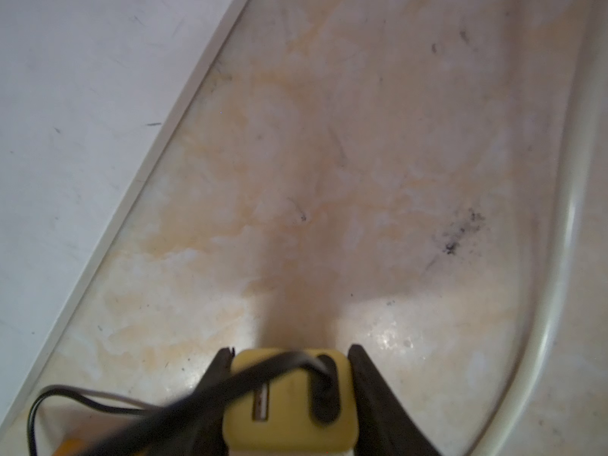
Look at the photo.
Under 6.1 cm from my fingertips to the yellow charger @ (292,430)?
A: No
B: Yes
B
